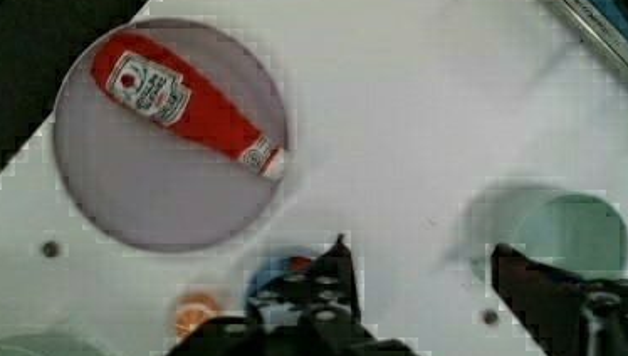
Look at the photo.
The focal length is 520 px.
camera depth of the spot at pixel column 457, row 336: 21.1 in
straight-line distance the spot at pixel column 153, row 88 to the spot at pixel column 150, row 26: 3.3 in
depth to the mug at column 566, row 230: 21.0 in
